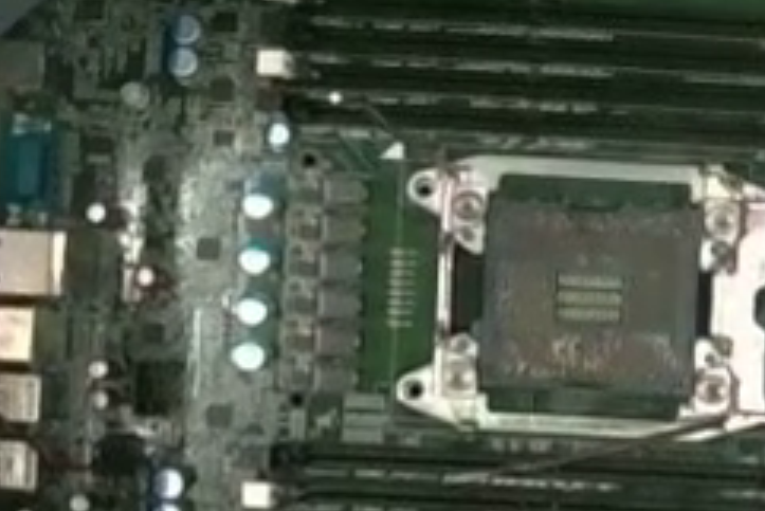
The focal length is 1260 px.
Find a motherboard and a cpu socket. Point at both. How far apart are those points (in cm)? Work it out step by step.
Motherboard: at (414, 287), depth ~ 35.1 cm
Cpu socket: at (598, 280), depth ~ 34.9 cm
Offset in the image plane ~ 5.1 cm
Depth offset = 35.1 - 34.9 = 0.2 cm
Total distance = sqrt(offset in the image plane**2 + depth offset**2) = sqrt(5.1**2 + 0.2**2) = 5.1 cm
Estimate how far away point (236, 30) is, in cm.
35.1
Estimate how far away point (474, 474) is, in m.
0.350
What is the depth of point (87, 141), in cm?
35.1
